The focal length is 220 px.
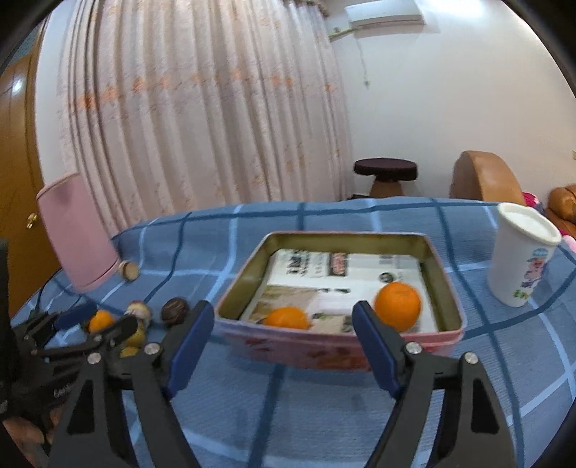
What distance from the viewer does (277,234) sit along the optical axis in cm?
28.0

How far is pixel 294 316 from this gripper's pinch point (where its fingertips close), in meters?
0.052

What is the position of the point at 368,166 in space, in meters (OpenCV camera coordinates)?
(0.758, -0.691, 1.718)

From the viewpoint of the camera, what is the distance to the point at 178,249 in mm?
348

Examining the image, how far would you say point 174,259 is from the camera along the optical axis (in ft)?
1.114

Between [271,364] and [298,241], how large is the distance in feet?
0.518

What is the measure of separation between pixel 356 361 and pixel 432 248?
0.474 ft

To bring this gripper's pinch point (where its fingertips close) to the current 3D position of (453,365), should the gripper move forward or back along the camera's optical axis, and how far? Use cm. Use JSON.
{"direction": "back", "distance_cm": 7.3}

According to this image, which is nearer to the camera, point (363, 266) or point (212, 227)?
point (363, 266)

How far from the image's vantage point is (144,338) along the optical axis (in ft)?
0.659

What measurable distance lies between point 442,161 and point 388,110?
78.0 cm

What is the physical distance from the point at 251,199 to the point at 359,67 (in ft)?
6.406

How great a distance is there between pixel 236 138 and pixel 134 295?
1218 millimetres

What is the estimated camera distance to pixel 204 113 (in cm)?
100.5

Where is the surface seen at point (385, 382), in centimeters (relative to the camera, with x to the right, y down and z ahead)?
(3.9, 5.1, 6.4)

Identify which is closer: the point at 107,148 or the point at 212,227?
the point at 212,227

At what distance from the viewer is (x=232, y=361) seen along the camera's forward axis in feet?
0.575

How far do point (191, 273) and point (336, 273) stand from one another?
20.8 cm

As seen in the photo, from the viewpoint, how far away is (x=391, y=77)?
1.559m

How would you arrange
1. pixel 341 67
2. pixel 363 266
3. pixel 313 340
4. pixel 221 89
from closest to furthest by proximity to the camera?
pixel 313 340 < pixel 363 266 < pixel 221 89 < pixel 341 67

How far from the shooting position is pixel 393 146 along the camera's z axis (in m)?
1.995

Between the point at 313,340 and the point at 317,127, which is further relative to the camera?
the point at 317,127

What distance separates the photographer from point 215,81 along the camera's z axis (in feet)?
3.255

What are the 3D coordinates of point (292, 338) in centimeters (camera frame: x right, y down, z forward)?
(0.8, 6.5, 14.6)

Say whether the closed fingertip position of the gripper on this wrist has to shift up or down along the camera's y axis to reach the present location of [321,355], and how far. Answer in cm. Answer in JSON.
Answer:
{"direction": "down", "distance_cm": 4.4}

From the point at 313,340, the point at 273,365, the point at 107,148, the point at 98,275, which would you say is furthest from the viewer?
the point at 107,148

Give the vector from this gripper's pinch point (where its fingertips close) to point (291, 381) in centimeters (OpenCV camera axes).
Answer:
(0.7, 7.1, 2.2)
